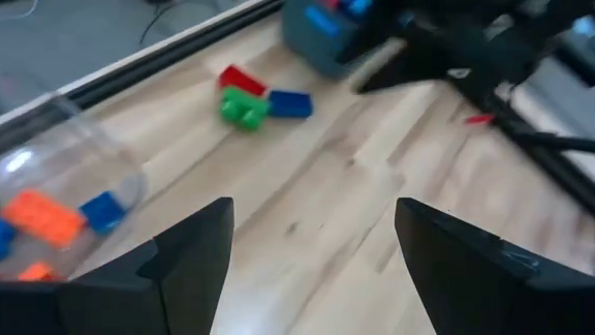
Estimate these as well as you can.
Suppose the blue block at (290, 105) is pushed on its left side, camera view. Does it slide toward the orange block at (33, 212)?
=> no
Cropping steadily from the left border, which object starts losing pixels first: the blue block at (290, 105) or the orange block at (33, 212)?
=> the orange block
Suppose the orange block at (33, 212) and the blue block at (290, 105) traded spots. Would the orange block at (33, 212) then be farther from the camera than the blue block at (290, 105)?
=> yes
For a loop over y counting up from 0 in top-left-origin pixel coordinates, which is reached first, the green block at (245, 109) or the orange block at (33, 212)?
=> the green block
